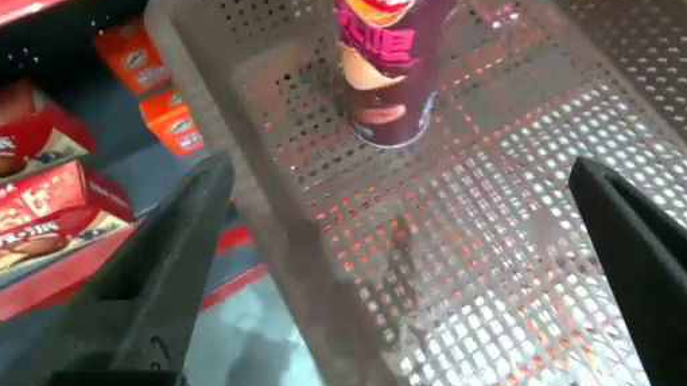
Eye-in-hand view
Prompt: Estimate the true distance between the surface at (625,90) and the can at (389,32). Tell me briefly.
Response: Around 268mm, point to point.

Prompt: Between the can at (389,32) and the surface at (495,358), what's closest to the camera? Tell me briefly.
Response: Closer: the can at (389,32)

Prompt: Distance of the surface at (575,117) from camera < 500mm? (Y/N)
Response: Y

Prompt: the depth at the surface at (682,151)? Answer in a sentence.
Response: It's 343mm away.

Prompt: What's the range from the camera to the surface at (573,85)? Tell me briefly.
Response: Looks like 372mm.

Prompt: What's the range from the camera to the surface at (625,90)? Tell me briefly.
Response: Around 365mm.

Prompt: Camera distance of the surface at (367,211)? Answer in a sentence.
Response: It's 345mm away.

Prompt: The surface at (507,262) is how far from the camera? Tell me briefly.
Response: Approximately 327mm.

